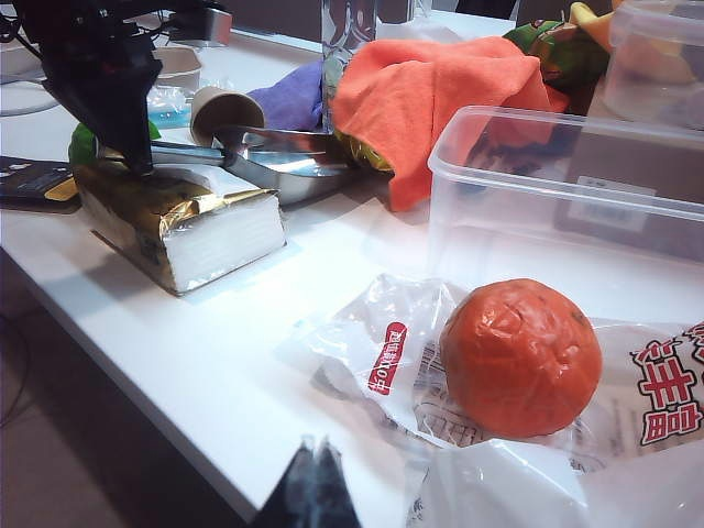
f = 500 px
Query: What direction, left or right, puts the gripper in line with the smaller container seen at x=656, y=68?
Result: Right
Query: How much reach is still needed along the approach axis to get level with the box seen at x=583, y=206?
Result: Approximately 0.197 m
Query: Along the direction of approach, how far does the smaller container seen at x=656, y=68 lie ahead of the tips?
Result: Approximately 0.349 m
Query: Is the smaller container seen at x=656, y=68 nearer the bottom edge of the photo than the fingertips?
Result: No
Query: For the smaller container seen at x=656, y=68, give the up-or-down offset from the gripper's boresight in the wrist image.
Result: 0.061 m up
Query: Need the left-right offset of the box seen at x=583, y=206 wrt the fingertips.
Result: 0.141 m to the right
